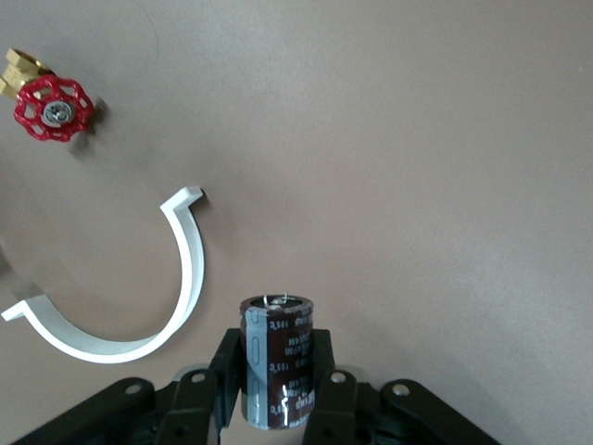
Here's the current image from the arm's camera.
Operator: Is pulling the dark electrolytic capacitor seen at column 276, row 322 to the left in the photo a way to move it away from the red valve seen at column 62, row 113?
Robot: no
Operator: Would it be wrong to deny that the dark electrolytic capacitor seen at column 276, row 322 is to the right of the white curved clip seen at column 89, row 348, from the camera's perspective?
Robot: yes
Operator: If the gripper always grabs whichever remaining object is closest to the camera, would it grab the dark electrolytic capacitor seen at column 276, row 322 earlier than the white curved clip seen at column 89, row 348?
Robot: yes
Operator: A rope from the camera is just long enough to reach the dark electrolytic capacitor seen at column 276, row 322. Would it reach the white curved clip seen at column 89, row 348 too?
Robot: no
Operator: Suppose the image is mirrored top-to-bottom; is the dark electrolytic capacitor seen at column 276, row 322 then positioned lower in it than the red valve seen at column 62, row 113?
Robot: no
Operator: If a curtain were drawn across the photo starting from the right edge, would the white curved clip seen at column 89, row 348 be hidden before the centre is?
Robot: no
